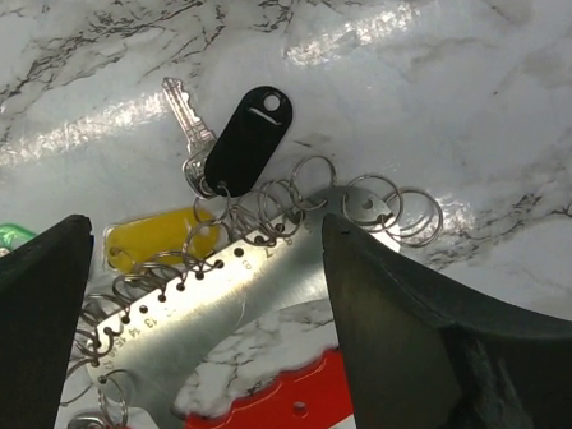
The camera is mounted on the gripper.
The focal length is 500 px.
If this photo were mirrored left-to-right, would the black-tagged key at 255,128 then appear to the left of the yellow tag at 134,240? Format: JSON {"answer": "yes"}
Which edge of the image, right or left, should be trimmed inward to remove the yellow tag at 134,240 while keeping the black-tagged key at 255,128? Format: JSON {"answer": "left"}
